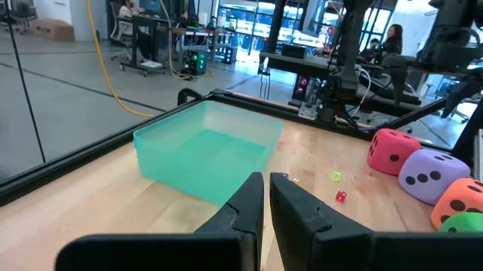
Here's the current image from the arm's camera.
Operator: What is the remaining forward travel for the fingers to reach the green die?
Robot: 13.6 centimetres
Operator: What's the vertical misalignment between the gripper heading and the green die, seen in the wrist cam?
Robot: 13.2 centimetres down
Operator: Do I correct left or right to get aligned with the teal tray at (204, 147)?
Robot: left
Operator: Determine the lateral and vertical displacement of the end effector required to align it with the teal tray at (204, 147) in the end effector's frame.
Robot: 9.1 centimetres left; 13.1 centimetres down
